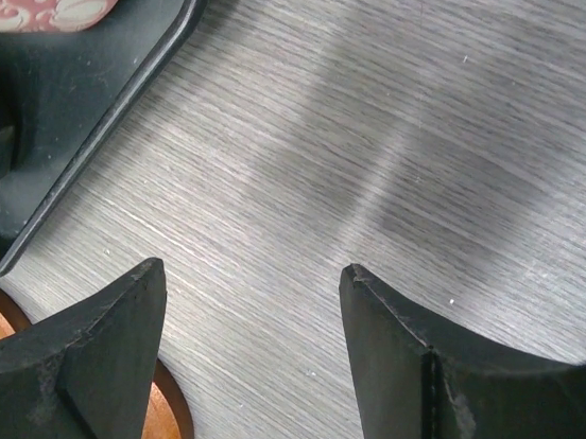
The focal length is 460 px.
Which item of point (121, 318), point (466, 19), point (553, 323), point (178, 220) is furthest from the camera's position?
point (178, 220)

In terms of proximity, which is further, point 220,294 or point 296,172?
point 220,294

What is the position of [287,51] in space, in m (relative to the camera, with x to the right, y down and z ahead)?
(-0.002, -0.059, 0.162)

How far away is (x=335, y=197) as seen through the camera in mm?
173

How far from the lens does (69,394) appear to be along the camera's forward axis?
7.3 centimetres

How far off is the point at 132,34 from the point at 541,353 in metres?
0.194

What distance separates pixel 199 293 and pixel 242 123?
0.085m

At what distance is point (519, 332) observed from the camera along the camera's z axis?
0.164m

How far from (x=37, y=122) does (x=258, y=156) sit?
0.398 ft

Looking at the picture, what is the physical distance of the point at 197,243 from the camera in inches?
8.08

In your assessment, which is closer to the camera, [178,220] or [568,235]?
[568,235]

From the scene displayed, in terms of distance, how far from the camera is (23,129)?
0.223 m

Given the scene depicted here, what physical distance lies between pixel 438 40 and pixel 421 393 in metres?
0.109

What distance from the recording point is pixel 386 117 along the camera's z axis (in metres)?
0.157

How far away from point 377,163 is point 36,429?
0.130m

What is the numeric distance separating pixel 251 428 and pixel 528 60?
20.0 cm

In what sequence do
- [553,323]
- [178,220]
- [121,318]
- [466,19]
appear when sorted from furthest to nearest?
1. [178,220]
2. [553,323]
3. [466,19]
4. [121,318]

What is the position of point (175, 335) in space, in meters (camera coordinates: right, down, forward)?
(-0.060, 0.059, 0.230)

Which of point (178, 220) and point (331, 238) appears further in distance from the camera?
point (178, 220)

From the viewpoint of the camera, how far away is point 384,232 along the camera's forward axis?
0.558ft

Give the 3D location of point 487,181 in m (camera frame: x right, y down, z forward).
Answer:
(0.062, -0.012, 0.151)

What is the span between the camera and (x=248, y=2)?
16.1cm

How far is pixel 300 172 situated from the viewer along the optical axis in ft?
0.573
